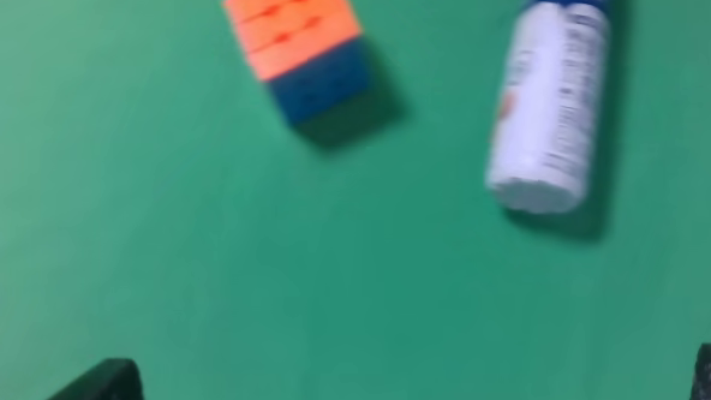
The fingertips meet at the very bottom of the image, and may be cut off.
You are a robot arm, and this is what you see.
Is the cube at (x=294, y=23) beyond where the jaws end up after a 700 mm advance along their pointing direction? nope
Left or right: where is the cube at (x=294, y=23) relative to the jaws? left
